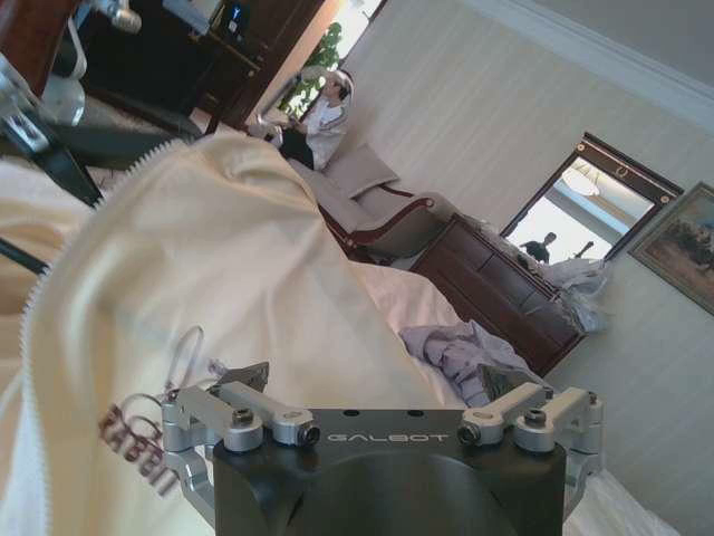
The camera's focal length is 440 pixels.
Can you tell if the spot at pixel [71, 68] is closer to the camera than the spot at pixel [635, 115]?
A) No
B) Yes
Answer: B) Yes
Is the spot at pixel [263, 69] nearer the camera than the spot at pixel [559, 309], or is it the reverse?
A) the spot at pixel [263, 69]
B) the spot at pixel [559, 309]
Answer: B) the spot at pixel [559, 309]
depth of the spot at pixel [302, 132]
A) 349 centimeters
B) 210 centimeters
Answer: A) 349 centimeters
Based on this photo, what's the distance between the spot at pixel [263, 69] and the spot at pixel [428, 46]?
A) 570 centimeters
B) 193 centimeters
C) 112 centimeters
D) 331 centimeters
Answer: B) 193 centimeters
